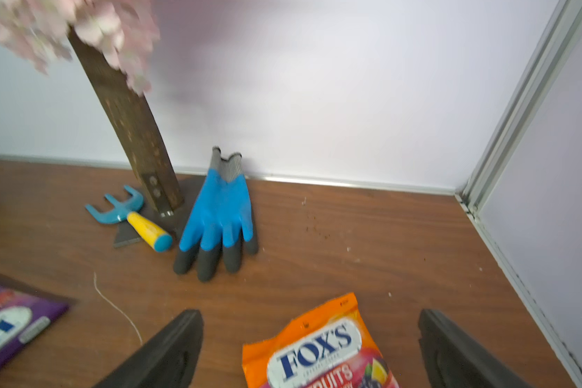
Quick one: in the image, is the orange bag at [322, 359] right of the brown trunk or left of it?
1: left
2: right
Answer: 2
Is the orange bag at [322, 359] closer to the camera than the yellow handle? Choose closer if so, farther if not.
1: farther
2: closer
Answer: 2
Lateral alignment with the yellow handle: which direction should the gripper move?
1: left
2: right
Answer: 1
To steer the gripper away from the brown trunk, which vertical direction in the image is correct?
1: up
2: down
Answer: 2
which vertical way in the frame should the gripper move to line up with the orange bag at [322, 359]?
1: up
2: down
Answer: 2
